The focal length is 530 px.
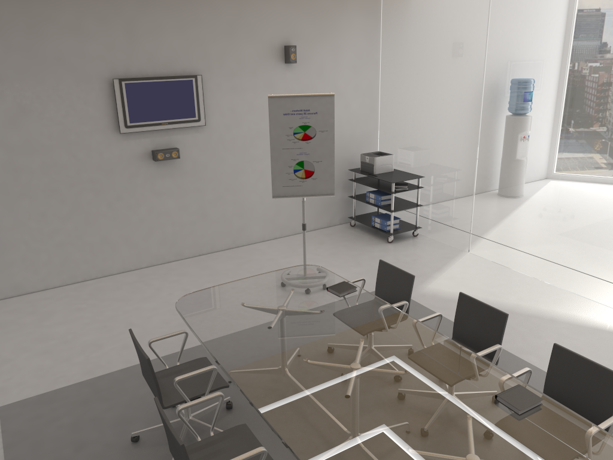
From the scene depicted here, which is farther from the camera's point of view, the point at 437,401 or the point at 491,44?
the point at 491,44

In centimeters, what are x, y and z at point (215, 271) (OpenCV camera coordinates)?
(-109, 49, 640)

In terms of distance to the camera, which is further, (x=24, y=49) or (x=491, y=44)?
(x=491, y=44)

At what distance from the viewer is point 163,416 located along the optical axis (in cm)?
264

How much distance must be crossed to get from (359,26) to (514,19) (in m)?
2.26

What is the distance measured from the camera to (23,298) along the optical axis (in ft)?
19.0

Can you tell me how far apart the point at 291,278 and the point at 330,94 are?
199cm

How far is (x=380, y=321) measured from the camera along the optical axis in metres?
3.67

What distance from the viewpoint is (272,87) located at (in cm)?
679

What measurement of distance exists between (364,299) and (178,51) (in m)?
3.80

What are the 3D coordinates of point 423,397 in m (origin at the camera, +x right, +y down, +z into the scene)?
(0.63, 0.90, 2.87)

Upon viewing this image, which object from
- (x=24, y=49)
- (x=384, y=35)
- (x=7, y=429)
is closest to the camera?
(x=7, y=429)

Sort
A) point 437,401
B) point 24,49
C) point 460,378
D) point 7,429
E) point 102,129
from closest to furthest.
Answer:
point 437,401, point 460,378, point 7,429, point 24,49, point 102,129

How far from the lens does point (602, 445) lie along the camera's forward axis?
250 centimetres

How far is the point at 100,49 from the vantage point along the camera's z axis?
5.63 metres

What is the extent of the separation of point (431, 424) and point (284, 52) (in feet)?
17.4

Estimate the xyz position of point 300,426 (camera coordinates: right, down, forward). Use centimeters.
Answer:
(-3, 99, 267)

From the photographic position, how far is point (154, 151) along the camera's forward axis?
6114 millimetres

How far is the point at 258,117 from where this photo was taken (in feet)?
22.3

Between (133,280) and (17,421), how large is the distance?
2.48m

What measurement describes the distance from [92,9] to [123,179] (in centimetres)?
182

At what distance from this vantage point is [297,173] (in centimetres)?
551

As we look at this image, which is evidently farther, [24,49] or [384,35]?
[384,35]
